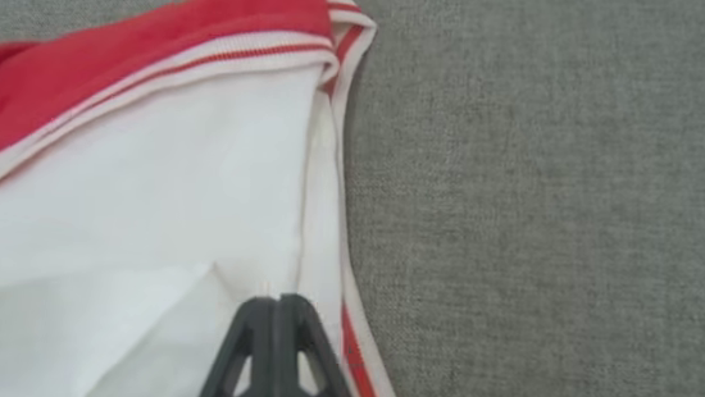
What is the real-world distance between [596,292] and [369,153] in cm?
6.6

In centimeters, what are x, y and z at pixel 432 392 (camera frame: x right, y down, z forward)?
(1.8, 4.5, 14.4)

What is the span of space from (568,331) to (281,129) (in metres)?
0.081

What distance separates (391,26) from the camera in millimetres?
194

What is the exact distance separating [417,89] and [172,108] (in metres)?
0.068

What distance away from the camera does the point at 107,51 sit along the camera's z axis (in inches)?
6.63

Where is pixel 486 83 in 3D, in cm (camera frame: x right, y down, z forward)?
(3.6, -3.1, 18.0)

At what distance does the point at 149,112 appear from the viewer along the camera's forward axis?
15.4 centimetres

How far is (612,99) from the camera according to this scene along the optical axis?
17.3 centimetres

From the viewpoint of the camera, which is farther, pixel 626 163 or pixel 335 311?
pixel 626 163

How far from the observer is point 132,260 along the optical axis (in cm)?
13.8

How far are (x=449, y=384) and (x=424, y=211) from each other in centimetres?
4.4

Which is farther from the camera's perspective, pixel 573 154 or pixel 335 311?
pixel 573 154

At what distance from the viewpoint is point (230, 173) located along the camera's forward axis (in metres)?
0.147

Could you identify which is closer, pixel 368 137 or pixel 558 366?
pixel 558 366

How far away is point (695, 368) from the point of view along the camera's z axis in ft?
0.462

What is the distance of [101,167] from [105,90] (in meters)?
0.022

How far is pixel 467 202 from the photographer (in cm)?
16.3

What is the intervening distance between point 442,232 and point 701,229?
60 millimetres

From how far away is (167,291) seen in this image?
0.432ft

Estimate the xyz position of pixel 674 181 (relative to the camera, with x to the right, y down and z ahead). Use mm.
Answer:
(78, -4, 161)
